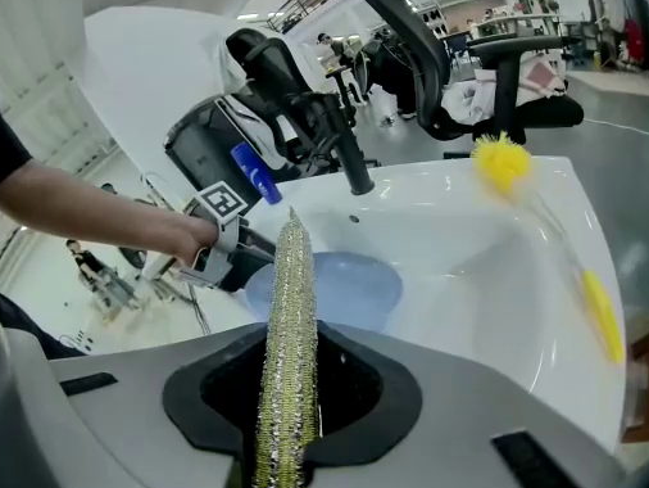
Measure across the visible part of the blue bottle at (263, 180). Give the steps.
Actual size ≈ 17.8 cm
Opposite edges: (237, 145), (278, 201)
Size in pixels = √((278 − 237)² + (201 − 145)²) = 69 px
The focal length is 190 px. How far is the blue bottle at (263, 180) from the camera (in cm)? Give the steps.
Distance = focal length × actual size ÷ size in pixels = 190 × 17.8 ÷ 69 = 49.0 cm
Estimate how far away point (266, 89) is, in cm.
95.3
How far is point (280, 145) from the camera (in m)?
1.25
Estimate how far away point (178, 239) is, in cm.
24.9
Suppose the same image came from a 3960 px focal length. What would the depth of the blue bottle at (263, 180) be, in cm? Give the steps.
Distance = focal length × actual size ÷ size in pixels = 3960 × 17.8 ÷ 69 = 1021.6 cm
